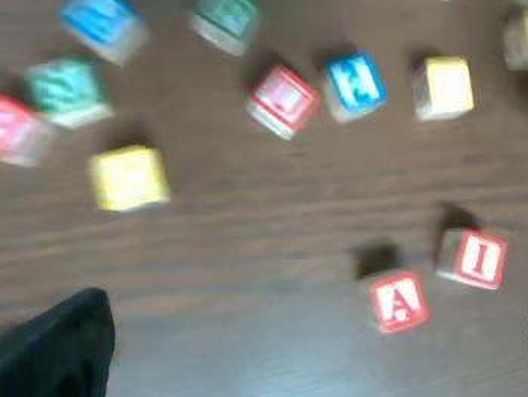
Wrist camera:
When the yellow cube located at (127,167) is pulled away from the yellow block located at (447,68), which side of the yellow cube located at (127,167) goes last, left or right?
right
Which way would a fan aimed from the yellow block located at (447,68) at the yellow cube located at (127,167) push the air, right or left as seen by the camera?
left
Suppose the picture is drawn on a screen starting at its bottom row. Which shows up first, the yellow cube located at (127,167) or the yellow block located at (447,68)?
the yellow cube
